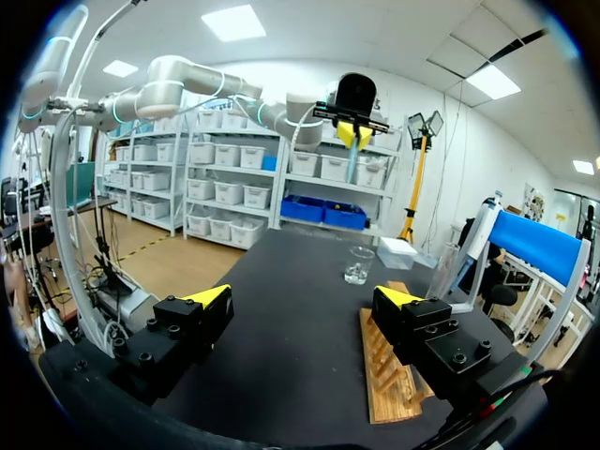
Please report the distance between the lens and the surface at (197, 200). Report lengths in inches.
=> ~82.7 inches
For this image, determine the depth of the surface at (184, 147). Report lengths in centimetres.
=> ~217.3 centimetres
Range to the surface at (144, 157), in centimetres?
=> ~211.7 centimetres
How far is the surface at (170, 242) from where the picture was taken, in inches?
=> ~80.7 inches
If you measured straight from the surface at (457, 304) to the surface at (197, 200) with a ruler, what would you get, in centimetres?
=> ~244.5 centimetres
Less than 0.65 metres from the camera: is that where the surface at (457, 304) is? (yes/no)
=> Yes
